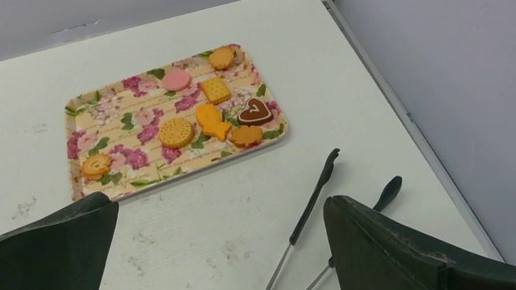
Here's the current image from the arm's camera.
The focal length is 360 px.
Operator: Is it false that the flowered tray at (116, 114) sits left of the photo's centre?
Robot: No.
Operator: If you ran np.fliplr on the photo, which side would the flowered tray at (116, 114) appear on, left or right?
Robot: Right.
